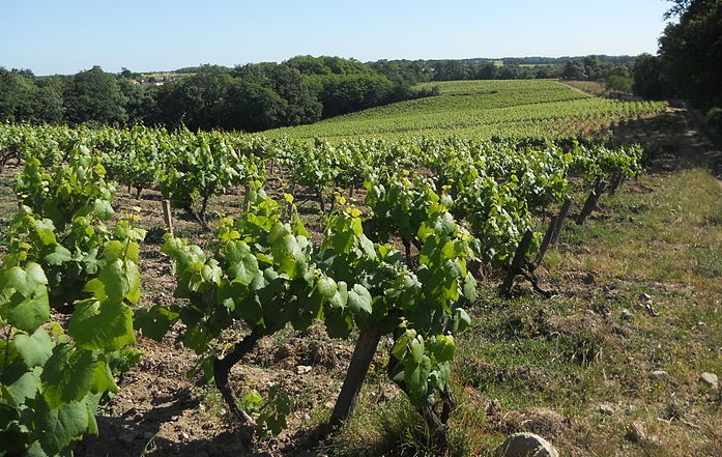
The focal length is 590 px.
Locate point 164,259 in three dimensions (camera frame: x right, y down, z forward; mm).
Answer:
(-3074, 485, 9148)

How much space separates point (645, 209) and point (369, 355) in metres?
12.7

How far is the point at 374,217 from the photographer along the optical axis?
668 cm

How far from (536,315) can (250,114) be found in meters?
59.0

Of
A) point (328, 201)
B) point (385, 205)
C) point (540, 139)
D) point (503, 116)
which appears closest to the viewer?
point (385, 205)

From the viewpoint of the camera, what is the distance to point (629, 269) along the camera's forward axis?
9320mm

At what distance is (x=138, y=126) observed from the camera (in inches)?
648

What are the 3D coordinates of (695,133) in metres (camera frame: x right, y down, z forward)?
(20.73, -5.90, 36.28)

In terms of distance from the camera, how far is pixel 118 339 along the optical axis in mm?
2424

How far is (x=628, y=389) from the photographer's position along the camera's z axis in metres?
5.38

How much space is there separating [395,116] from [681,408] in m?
62.8

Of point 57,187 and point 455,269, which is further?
point 57,187

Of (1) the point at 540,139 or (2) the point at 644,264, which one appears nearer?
(2) the point at 644,264

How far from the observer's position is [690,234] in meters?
11.9

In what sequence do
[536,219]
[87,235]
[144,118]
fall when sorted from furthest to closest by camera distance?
1. [144,118]
2. [536,219]
3. [87,235]

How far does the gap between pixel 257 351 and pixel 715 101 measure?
33.6m

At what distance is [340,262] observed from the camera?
3803 mm

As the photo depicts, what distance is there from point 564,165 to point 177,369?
10799mm

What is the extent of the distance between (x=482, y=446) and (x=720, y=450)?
1849mm

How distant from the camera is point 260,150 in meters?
20.3

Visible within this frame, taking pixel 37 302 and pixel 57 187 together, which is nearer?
pixel 37 302

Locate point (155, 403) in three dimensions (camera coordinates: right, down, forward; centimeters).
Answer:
(-162, 138, 462)

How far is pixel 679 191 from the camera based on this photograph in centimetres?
1727
